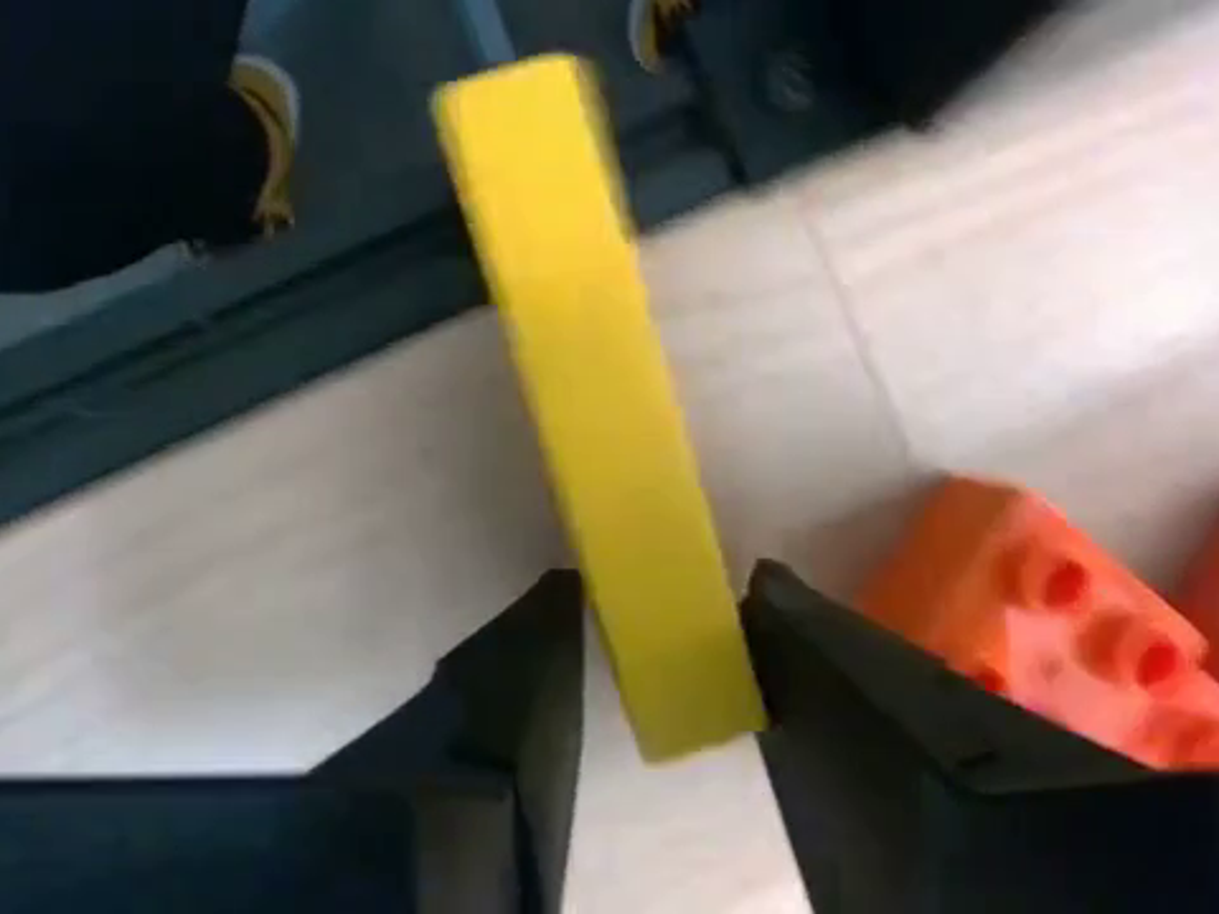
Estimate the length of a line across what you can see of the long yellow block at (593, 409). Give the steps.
Actual span ≈ 1.4 cm
Endpoints: (538, 425), (670, 389)
Span in the image = √((670 − 538)² + (425 − 389)²) = 137 px
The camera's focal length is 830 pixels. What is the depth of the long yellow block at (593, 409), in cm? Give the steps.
Depth = focal length × actual span / span in the image = 830 × 1.4 / 137 = 8.5 cm
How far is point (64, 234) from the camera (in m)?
0.099
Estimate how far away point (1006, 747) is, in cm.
6.2
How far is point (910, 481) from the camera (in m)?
0.112
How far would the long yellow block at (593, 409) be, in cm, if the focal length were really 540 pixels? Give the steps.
Depth = focal length × actual span / span in the image = 540 × 1.4 / 137 = 5.5 cm
